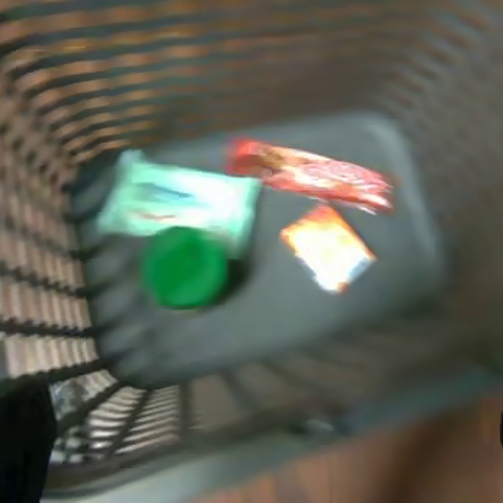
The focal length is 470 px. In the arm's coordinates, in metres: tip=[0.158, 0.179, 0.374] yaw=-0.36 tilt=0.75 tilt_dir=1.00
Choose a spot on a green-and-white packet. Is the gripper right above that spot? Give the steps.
Green-and-white packet: pixel (178, 198)
Spot straight below the gripper: (202, 382)
Offset right in the image ≈ -0.030 m
Offset up in the image ≈ 0.166 m
Image right, in the arm's axes = (cos(yaw), sin(yaw)) = (cos(-0.36), sin(-0.36)) = (0.936, -0.352)
Image up, in the arm's axes = (-sin(yaw), cos(yaw)) = (0.352, 0.936)
Move = offset right × image right + offset up × image up = -0.030 × (0.936, -0.352) + 0.166 × (0.352, 0.936) = (0.030, 0.166) m
Target = tip + move = (0.158, 0.179) + (0.030, 0.166) = (0.188, 0.345) m
Distance to move = √(0.030² + 0.166²) = 0.169 m
Lined up (within 0.02 m)? 0.169 ≥ 0.02, so no
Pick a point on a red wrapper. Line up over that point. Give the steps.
Red wrapper: pixel (311, 173)
Spot straight below the gripper: (202, 382)
Offset right in the image ≈ 0.103 m
Offset up in the image ≈ 0.209 m
Image right, in the arm's axes = (cos(yaw), sin(yaw)) = (cos(-0.36), sin(-0.36)) = (0.936, -0.352)
Image up, in the arm's axes = (-sin(yaw), cos(yaw)) = (0.352, 0.936)
Move = offset right × image right + offset up × image up = 0.103 × (0.936, -0.352) + 0.209 × (0.352, 0.936) = (0.170, 0.159) m
Target = tip + move = (0.158, 0.179) + (0.170, 0.159) = (0.328, 0.338) m
Distance to move = √(0.170² + 0.159²) = 0.233 m
Lined up already (within 0.02 m)? 0.233 ≥ 0.02, so no
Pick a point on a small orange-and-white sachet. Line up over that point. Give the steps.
Small orange-and-white sachet: pixel (326, 250)
Spot straight below the gripper: (202, 382)
Offset right in the image ≈ 0.116 m
Offset up in the image ≈ 0.126 m
Image right, in the arm's axes = (cos(yaw), sin(yaw)) = (cos(-0.36), sin(-0.36)) = (0.936, -0.352)
Image up, in the arm's axes = (-sin(yaw), cos(yaw)) = (0.352, 0.936)
Move = offset right × image right + offset up × image up = 0.116 × (0.936, -0.352) + 0.126 × (0.352, 0.936) = (0.153, 0.077) m
Target = tip + move = (0.158, 0.179) + (0.153, 0.077) = (0.311, 0.256) m
Distance to move = √(0.153² + 0.077²) = 0.171 m
Lined up already (within 0.02 m)? 0.171 ≥ 0.02, so no
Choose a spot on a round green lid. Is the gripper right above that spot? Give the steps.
Round green lid: pixel (185, 268)
Spot straight below the gripper: (202, 382)
Offset right in the image ≈ -0.019 m
Offset up in the image ≈ 0.088 m
Image right, in the arm's axes = (cos(yaw), sin(yaw)) = (cos(-0.36), sin(-0.36)) = (0.936, -0.352)
Image up, in the arm's axes = (-sin(yaw), cos(yaw)) = (0.352, 0.936)
Move = offset right × image right + offset up × image up = -0.019 × (0.936, -0.352) + 0.088 × (0.352, 0.936) = (0.013, 0.089) m
Target = tip + move = (0.158, 0.179) + (0.013, 0.089) = (0.171, 0.268) m
Distance to move = √(0.013² + 0.089²) = 0.090 m
Lined up (within 0.02 m)? 0.090 ≥ 0.02, so no
